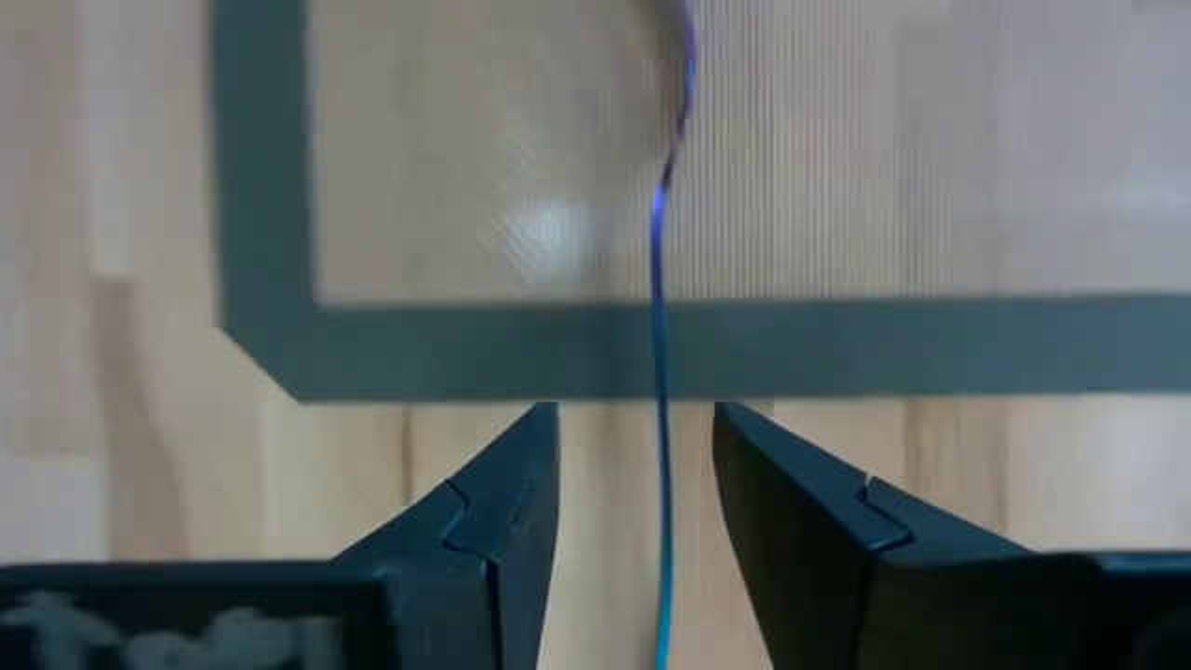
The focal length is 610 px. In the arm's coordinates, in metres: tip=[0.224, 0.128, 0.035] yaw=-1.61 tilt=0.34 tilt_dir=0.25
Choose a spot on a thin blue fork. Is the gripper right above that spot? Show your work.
Thin blue fork: at (657, 280)
Going straight down, the gripper lands at: (652, 398)
Offset right in the picture ~ 0.002 m
Offset up in the picture ~ 0.030 m
Picture right, in the arm's axes = (cos(yaw), sin(yaw)) = (cos(-1.61), sin(-1.61)) = (-0.039, -0.999)
Picture up, in the arm's axes = (-sin(yaw), cos(yaw)) = (0.999, -0.039)
Move = offset right * picture right + offset up * picture up = 0.002 * (-0.039, -0.999) + 0.030 * (0.999, -0.039) = (0.030, -0.003) m
Goal = tip + move = (0.224, 0.128) + (0.030, -0.003) = (0.254, 0.125) m
Length of the move = sqrt(0.030**2 + (-0.003)**2) = 0.030 m
Lined up (within 0.02 m)? 0.030 >= 0.02, so no
